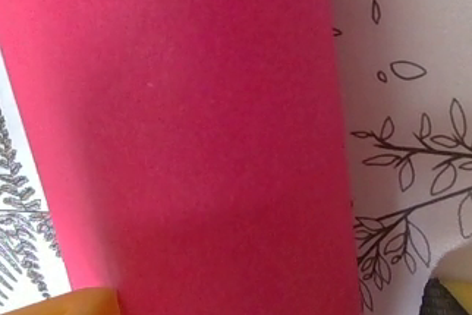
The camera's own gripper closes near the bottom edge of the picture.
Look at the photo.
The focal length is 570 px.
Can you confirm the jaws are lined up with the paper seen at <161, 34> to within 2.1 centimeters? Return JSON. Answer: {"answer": false}
